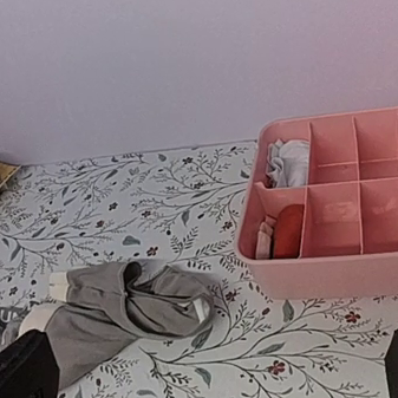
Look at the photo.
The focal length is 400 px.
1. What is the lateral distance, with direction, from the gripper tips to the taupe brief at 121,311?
Left: 106 millimetres
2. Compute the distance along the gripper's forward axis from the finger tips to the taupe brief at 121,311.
233 millimetres
